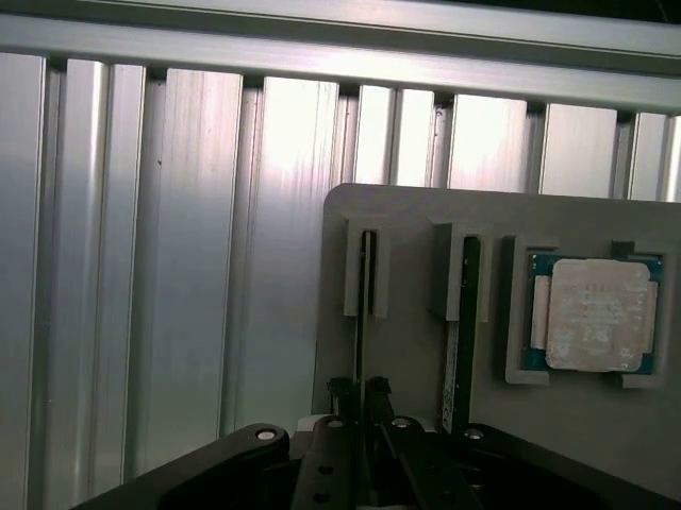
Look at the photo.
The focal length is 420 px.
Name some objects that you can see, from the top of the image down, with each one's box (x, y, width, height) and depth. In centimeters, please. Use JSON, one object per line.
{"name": "gray plastic tray", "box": [314, 185, 367, 315], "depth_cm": 17.4}
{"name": "computer CPU processor", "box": [522, 254, 140, 120], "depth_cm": 15.9}

